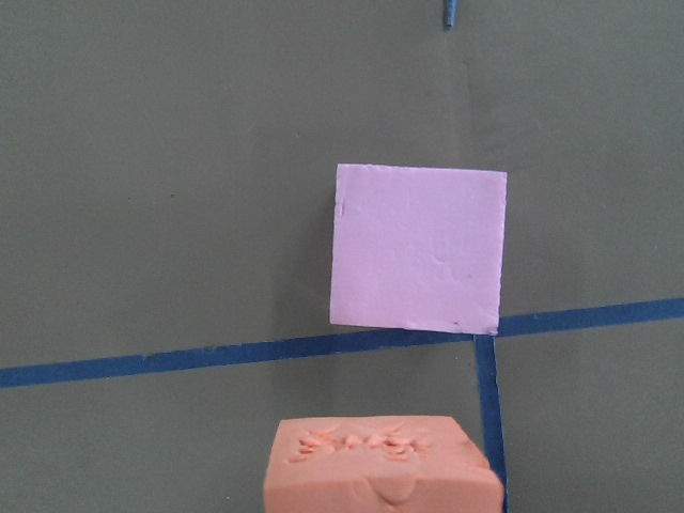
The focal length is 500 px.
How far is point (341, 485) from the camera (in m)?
0.122
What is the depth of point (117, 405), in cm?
24.3
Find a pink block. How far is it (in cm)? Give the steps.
Location: (419, 241)
Edges: (334, 244), (502, 253)
Size in the image = sqrt((502 - 334)^2 + (253 - 244)^2) = 168 px
Physical size: about 6.1 cm
Depth = focal length * physical size / size in the image = 500 * 6.1 / 168 = 18.2 cm
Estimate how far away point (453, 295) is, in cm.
18.0
